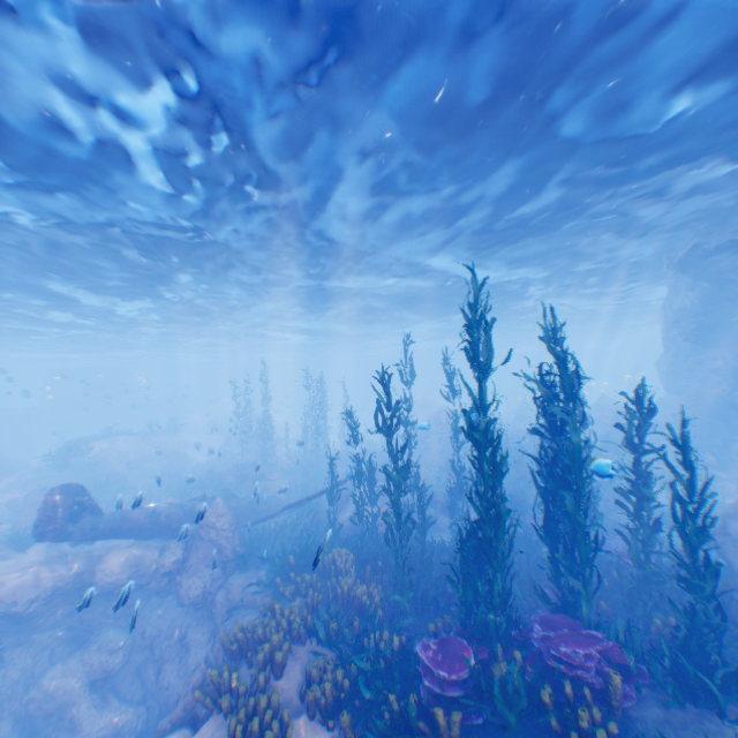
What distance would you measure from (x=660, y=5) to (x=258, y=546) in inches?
726

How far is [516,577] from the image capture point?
11328 millimetres

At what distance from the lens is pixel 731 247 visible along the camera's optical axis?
45.9 ft

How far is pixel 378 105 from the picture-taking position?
8242 millimetres

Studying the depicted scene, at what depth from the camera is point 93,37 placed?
6.41 meters

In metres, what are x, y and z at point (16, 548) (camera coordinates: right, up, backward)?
(-14.69, -7.48, -15.38)

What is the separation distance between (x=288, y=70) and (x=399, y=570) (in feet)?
37.5

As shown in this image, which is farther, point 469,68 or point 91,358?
point 91,358

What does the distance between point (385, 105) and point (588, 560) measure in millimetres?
10693

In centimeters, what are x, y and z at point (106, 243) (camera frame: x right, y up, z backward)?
(-1059, 505, -1489)

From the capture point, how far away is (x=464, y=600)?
25.8 feet

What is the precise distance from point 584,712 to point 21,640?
57.1 ft

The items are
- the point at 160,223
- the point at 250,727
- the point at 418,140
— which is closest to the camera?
the point at 250,727

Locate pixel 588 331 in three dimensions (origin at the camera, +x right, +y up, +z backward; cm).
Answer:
(2969, 507, -4988)

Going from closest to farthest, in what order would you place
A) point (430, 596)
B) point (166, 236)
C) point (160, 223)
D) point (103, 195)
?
point (430, 596)
point (103, 195)
point (160, 223)
point (166, 236)

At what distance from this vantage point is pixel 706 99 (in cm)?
852

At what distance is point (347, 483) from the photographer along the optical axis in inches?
770

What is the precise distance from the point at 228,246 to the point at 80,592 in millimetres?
14222

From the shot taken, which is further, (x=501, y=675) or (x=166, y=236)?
(x=166, y=236)

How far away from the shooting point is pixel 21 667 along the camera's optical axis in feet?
40.6

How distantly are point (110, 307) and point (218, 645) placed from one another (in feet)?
77.3

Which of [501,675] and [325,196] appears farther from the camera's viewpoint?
[325,196]

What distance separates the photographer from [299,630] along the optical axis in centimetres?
836
